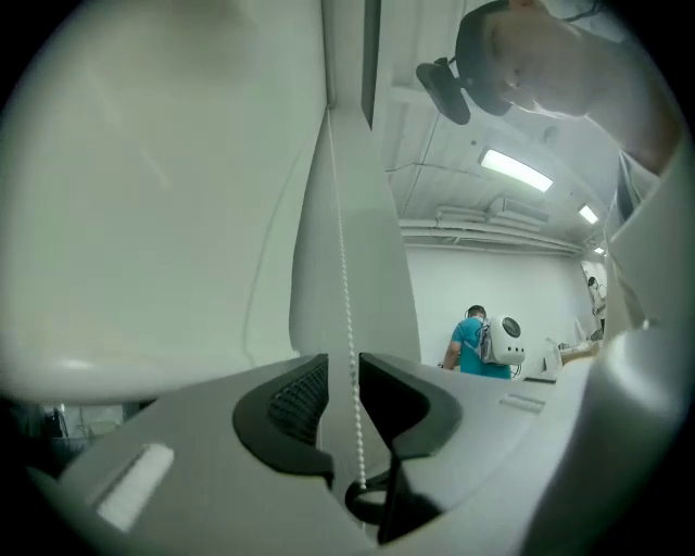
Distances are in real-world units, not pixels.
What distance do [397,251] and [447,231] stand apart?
2054 millimetres

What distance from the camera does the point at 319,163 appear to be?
44.8 centimetres

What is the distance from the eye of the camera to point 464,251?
7.271 ft

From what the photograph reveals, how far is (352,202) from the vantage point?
0.372 m

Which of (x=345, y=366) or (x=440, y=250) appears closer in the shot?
(x=345, y=366)

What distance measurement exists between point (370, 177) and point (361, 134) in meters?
0.335

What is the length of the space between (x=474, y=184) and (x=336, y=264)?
232.1 cm

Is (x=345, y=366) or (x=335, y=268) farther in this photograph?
(x=335, y=268)

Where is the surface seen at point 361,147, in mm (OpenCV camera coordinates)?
(52, -457, 491)

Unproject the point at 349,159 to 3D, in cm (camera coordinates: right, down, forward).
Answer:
(0.9, -37.2, 45.6)

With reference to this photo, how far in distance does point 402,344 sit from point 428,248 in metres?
2.301

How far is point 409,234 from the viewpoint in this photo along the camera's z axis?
184.8cm

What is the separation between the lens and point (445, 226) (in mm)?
1779

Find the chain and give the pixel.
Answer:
[351, 359]

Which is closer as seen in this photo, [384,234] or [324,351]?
[324,351]

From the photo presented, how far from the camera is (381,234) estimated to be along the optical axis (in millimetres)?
331

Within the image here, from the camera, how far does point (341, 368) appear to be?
0.757ft

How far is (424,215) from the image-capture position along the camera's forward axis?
2112 millimetres
